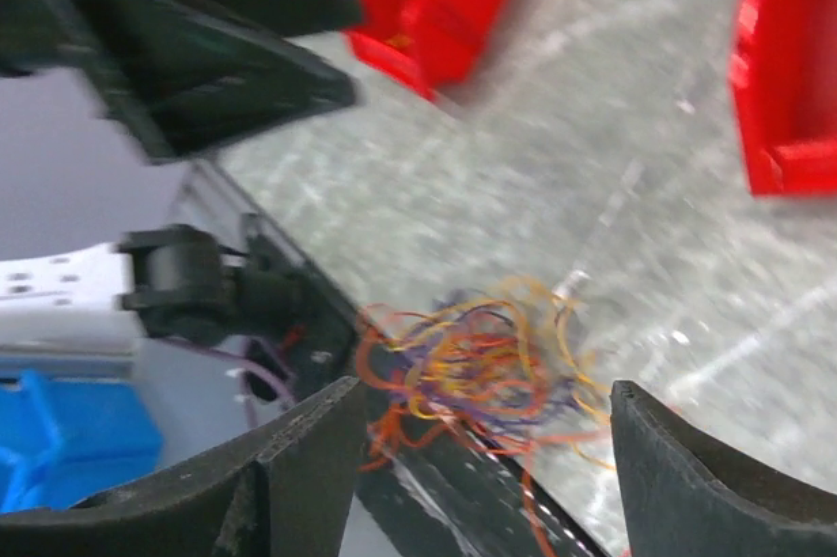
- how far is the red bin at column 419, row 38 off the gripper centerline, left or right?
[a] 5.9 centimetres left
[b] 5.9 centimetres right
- a
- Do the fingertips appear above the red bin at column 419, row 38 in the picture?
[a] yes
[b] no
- b
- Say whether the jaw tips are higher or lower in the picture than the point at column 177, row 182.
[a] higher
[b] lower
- b
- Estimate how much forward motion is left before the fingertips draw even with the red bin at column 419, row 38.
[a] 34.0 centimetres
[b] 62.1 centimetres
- a
